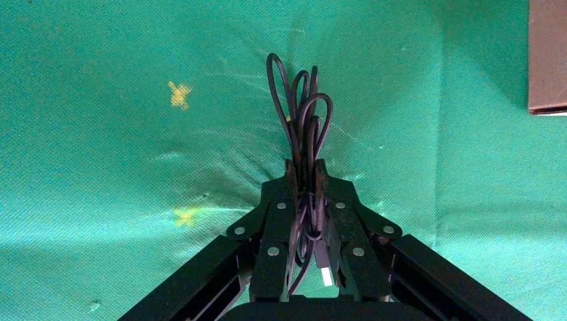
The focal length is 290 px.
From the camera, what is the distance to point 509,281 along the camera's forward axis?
203 mm

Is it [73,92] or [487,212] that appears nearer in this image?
[73,92]

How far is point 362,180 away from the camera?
0.601ft

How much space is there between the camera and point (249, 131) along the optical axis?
17.2 cm

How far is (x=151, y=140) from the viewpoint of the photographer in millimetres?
166

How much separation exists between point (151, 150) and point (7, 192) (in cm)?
7.9

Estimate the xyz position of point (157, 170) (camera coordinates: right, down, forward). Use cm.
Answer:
(-7.4, 0.4, 16.7)

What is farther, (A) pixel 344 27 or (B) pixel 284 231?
(A) pixel 344 27

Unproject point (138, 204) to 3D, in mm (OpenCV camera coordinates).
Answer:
(-84, 24, 167)

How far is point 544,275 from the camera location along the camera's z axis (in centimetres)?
20.7

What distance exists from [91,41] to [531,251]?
0.312 m

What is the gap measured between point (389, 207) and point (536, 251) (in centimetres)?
11.8

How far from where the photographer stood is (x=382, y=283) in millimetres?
77

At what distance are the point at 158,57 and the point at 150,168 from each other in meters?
0.063

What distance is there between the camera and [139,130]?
0.164 metres

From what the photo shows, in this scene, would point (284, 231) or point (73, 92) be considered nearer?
point (284, 231)

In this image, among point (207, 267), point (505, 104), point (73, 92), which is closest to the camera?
point (207, 267)

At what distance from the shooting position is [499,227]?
0.653 ft

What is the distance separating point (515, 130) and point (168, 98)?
0.226 m

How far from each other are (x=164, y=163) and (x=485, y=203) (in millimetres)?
209

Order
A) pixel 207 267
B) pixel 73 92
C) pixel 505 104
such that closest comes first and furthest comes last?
pixel 207 267
pixel 73 92
pixel 505 104

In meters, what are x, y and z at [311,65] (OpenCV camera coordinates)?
(0.015, -0.059, 0.174)

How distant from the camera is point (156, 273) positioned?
171 millimetres
